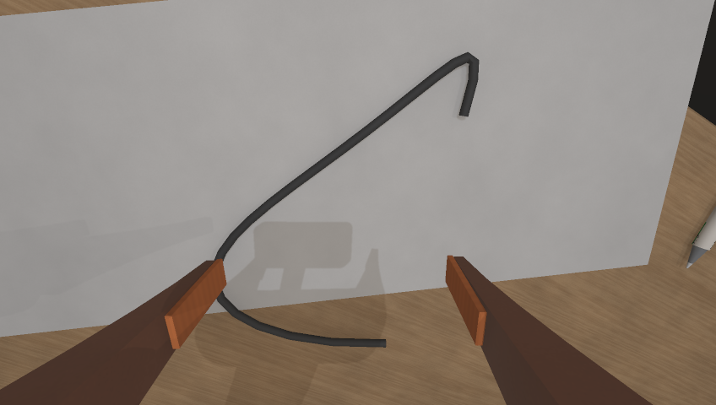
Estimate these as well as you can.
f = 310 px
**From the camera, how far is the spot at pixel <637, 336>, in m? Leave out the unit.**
0.292

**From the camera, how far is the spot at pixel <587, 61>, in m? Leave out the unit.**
0.208

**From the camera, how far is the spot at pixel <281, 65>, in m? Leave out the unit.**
0.199

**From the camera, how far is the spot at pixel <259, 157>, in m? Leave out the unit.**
0.218

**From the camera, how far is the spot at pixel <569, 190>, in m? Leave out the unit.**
0.238

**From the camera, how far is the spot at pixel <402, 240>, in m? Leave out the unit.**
0.245

